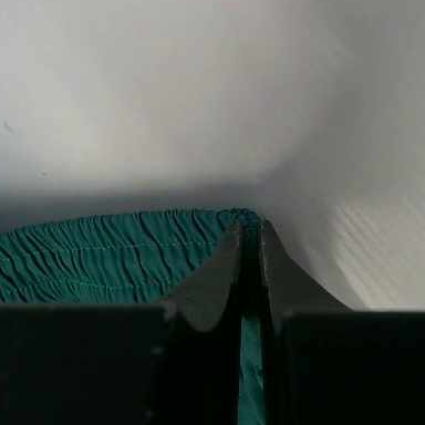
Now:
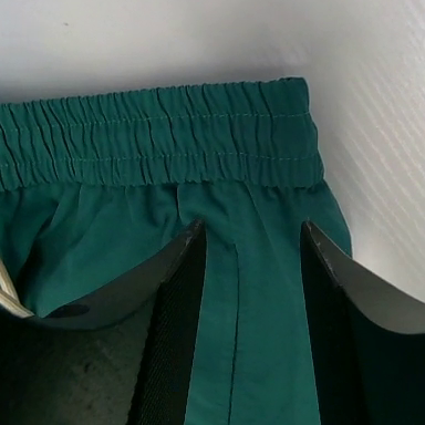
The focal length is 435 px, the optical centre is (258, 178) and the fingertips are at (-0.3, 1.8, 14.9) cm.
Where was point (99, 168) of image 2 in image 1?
[94, 293]
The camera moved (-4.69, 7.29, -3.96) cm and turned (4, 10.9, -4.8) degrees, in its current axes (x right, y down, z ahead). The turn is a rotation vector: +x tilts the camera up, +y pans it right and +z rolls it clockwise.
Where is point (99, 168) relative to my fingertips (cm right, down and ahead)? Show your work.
Same point in image 1: (94, 293)
Lens distortion: small
Corrected for the turn = (94, 293) rotated by (-4, -10.9, 4.8) degrees = (-26, 320)
Disparity in y = 320 − 168 = 152 px
Pixels from centre = 320 − 178 = 142 px
Depth = (focal length × move down − pixels from centre × move ahead) ÷ disparity = (435 × 7.29 − 142 × (-3.96)) ÷ 152 = (3171.15 − (-562.32)) ÷ 152 = 3733.47 ÷ 152 = 24.6 cm
Right of the camera = (x − centre x) × depth ÷ focal length = (99 − 258) × 24.6 ÷ 435 = -9.0 cm
Down from the camera = (y − centre y) × depth ÷ focal length = (168 − 178) × 24.6 ÷ 435 = -0.6 cm
Offset = (right, down, depth) − fingertips = (-9.0, -0.6, 24.6) − (-0.3, 1.8, 14.9) = (-8.7, -2.4, 9.7) cm
Would the fingertips close on that exact spot? no
